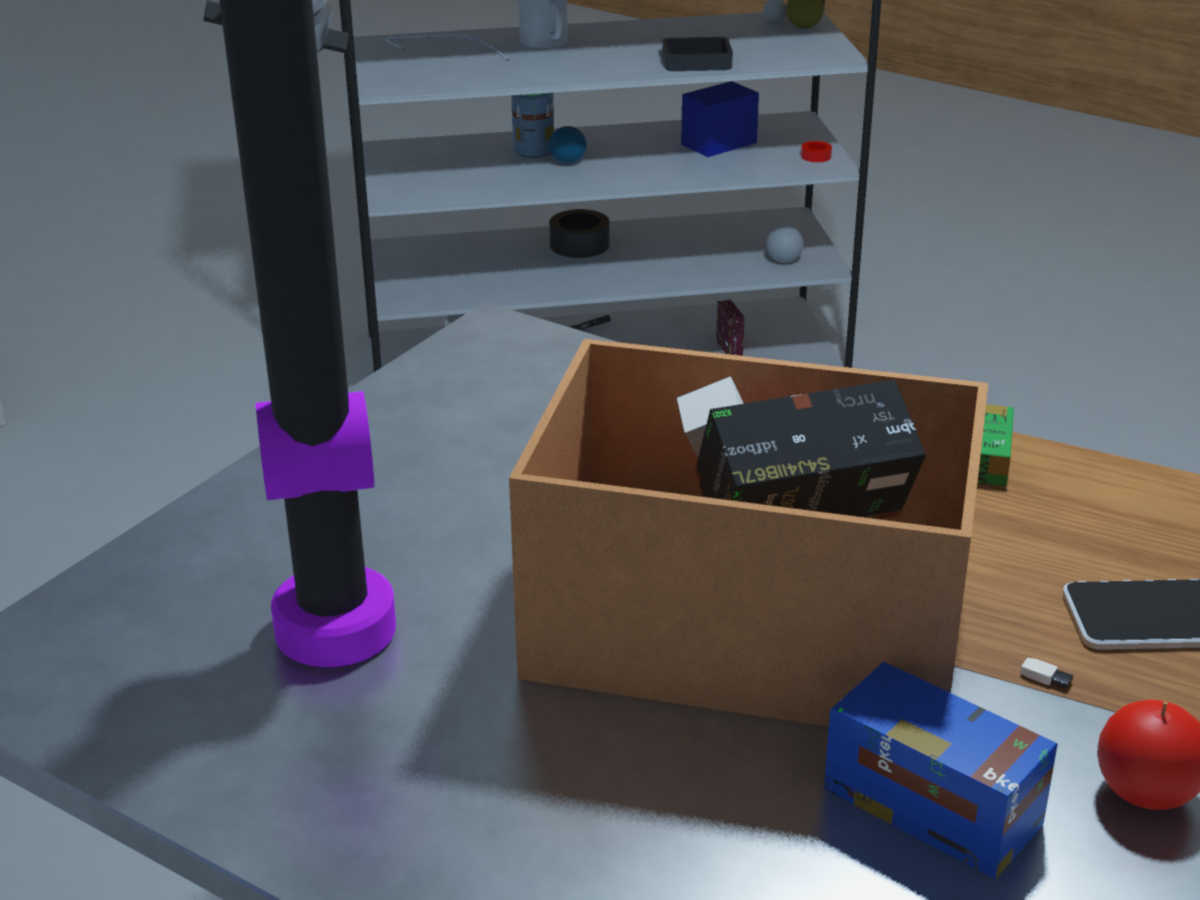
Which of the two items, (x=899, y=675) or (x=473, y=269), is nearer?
(x=899, y=675)

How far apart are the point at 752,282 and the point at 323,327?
202.1 centimetres

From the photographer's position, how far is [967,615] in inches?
50.29

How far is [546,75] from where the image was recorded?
9.301ft

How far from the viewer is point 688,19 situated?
3081 mm

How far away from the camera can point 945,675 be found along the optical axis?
1.126 metres

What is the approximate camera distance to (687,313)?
11.076ft

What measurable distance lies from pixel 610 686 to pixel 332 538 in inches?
8.66

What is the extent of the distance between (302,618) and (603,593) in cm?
22.6

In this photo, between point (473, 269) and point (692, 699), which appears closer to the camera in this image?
point (692, 699)

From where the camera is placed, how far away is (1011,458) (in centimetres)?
146.4

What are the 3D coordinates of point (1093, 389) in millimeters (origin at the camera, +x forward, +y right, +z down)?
(3128, 901, -111)

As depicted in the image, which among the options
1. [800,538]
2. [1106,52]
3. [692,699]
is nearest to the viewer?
[800,538]

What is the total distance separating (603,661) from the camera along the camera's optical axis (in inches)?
46.88

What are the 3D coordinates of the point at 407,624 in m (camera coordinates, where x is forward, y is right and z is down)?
(1.275, -0.143, 0.130)

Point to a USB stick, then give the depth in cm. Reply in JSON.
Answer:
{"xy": [1045, 673], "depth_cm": 120.5}

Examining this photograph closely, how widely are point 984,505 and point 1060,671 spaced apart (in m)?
0.222

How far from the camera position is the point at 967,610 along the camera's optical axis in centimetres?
128.3
